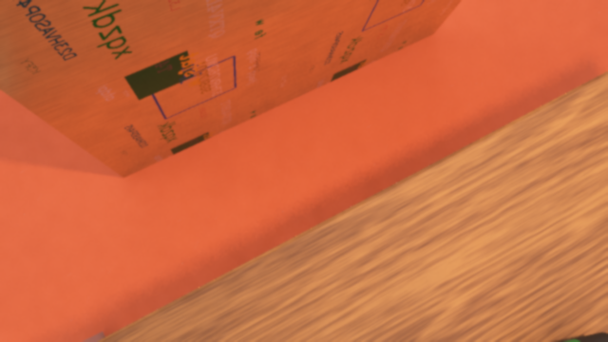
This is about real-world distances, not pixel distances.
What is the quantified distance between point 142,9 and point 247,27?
0.161m

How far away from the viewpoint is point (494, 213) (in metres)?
0.296

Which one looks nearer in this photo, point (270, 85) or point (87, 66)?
point (87, 66)

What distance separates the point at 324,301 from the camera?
0.272 metres

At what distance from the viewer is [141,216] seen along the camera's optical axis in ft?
2.964

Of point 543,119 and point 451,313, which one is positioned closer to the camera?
point 451,313

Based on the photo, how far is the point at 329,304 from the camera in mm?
272

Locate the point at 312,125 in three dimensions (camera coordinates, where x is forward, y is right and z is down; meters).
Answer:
(0.981, 0.017, -0.093)

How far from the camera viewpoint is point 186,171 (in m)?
0.930

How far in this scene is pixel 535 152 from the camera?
1.008ft

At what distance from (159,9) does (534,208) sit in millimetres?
370

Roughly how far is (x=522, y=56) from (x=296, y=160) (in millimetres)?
575

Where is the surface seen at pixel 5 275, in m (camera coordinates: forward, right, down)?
(0.854, -0.538, 0.187)

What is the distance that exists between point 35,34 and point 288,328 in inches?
12.84

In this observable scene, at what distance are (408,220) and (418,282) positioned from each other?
0.037 meters

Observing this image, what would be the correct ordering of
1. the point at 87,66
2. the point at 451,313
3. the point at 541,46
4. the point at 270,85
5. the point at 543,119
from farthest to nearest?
the point at 541,46, the point at 270,85, the point at 87,66, the point at 543,119, the point at 451,313

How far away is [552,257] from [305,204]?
0.670 meters

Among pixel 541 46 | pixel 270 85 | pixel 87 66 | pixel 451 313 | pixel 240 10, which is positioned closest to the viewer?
pixel 451 313

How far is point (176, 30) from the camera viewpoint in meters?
0.505

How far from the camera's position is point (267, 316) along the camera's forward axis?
26.7cm

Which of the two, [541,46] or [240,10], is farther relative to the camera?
[541,46]

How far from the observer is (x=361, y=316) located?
0.273 meters

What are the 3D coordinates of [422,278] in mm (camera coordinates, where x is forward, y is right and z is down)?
(282, 70, 64)
